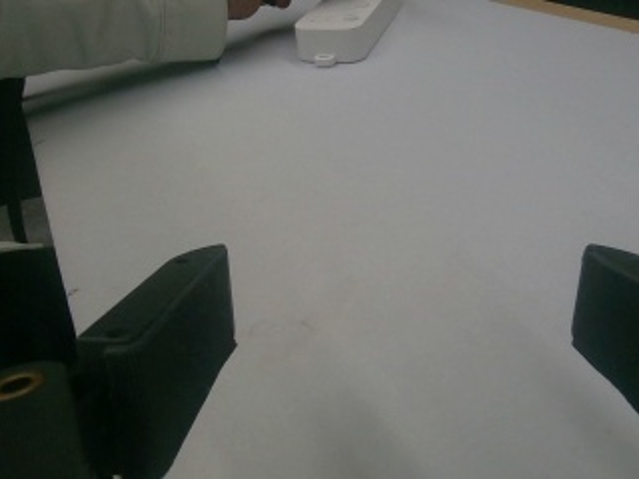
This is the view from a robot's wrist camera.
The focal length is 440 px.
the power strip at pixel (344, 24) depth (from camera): 40 centimetres.
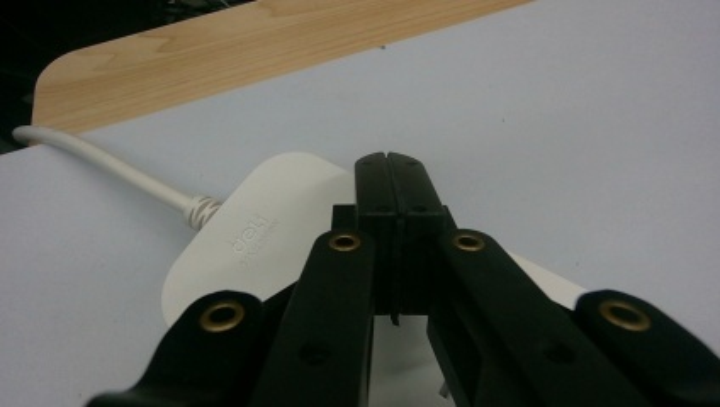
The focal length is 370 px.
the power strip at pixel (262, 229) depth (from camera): 11 centimetres.
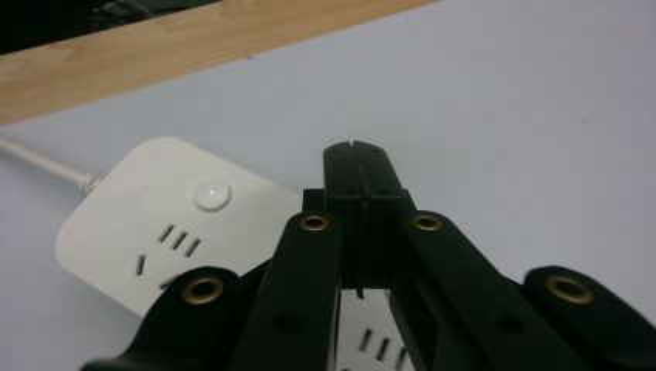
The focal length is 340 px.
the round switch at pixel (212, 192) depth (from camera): 14 centimetres.
